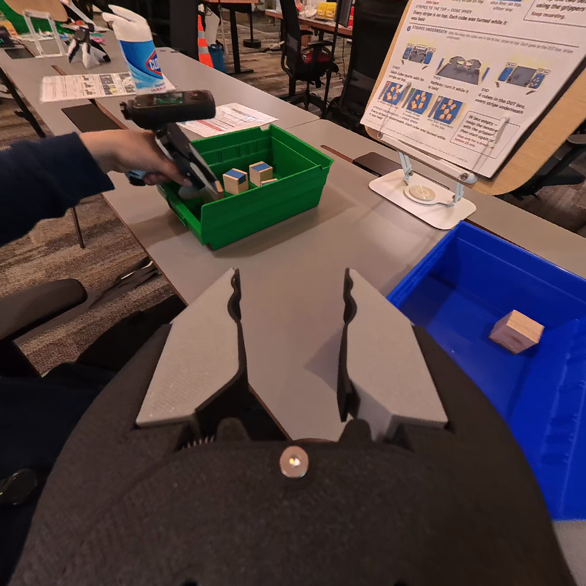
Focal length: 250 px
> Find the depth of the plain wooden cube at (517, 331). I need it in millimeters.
340
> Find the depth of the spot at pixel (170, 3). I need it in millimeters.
1762
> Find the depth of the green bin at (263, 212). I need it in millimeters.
458
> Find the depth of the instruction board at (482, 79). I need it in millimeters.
388
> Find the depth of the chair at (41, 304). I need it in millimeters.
437
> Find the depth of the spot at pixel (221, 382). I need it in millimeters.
70
